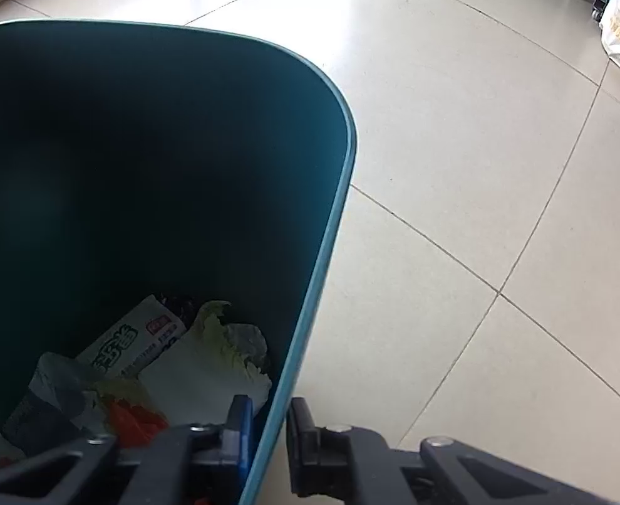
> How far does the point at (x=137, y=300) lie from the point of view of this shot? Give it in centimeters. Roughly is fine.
It's 37 cm away.
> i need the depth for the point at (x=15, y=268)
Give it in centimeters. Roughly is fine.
The camera is 26 cm from the point at (x=15, y=268).
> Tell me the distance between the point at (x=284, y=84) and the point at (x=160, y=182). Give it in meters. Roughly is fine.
Approximately 0.11 m.
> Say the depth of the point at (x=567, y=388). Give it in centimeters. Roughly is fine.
The depth is 43 cm.
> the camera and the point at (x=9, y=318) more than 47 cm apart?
no
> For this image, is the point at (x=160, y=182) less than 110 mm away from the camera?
no
